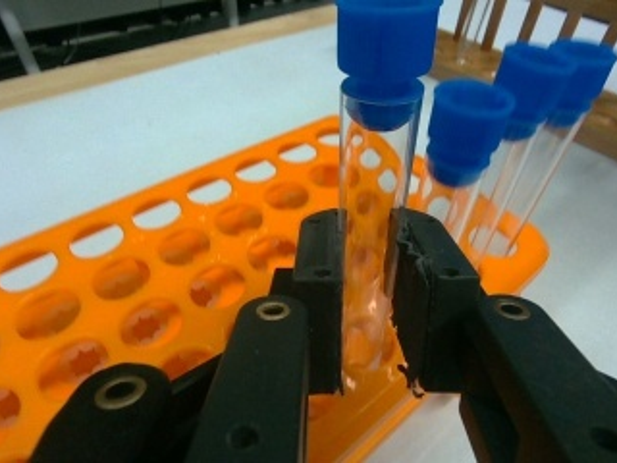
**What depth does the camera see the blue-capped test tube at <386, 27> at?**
2.1 in.

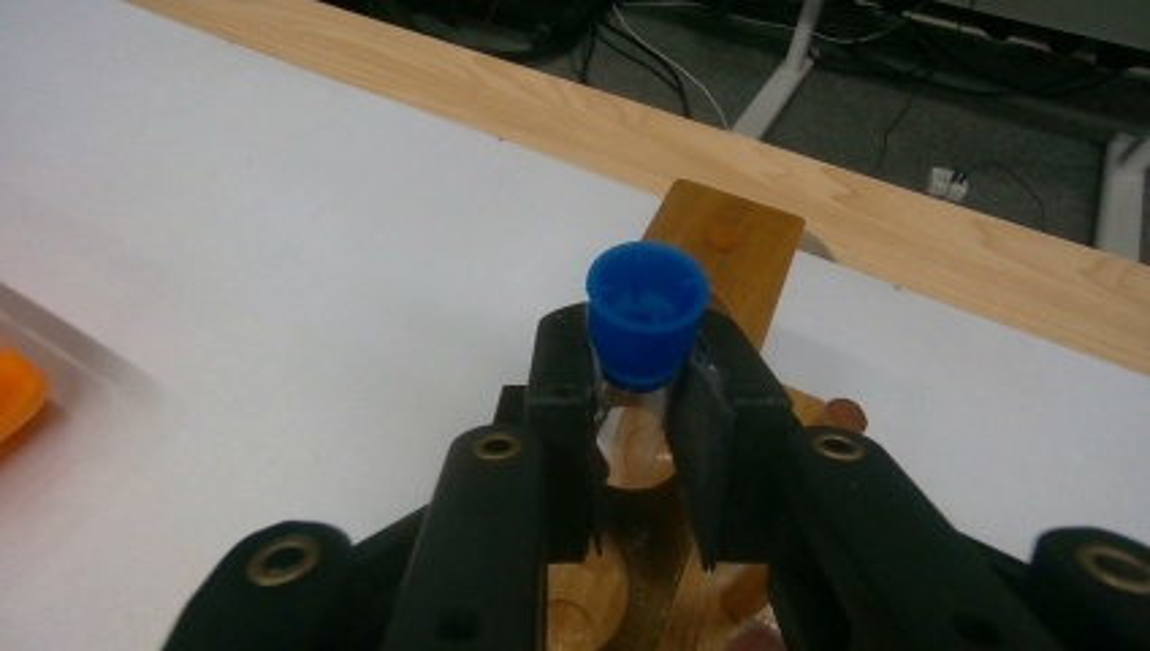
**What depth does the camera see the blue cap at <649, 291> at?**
2.9 in.

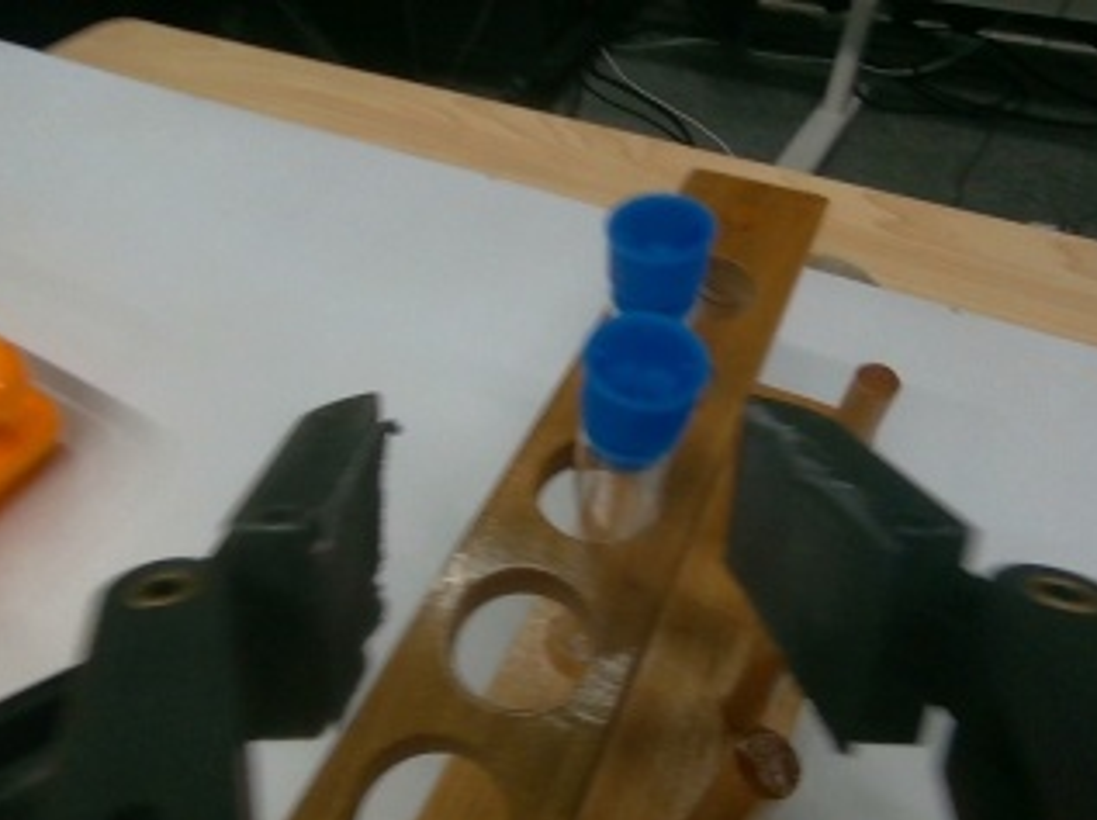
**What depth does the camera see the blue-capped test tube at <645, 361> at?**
3.9 in.

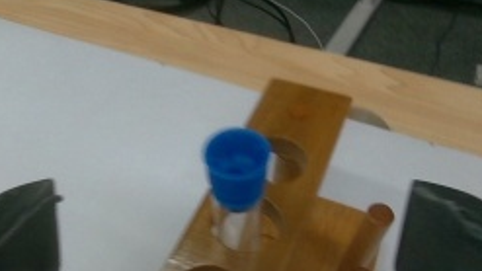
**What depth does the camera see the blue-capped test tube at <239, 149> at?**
4.1 in.

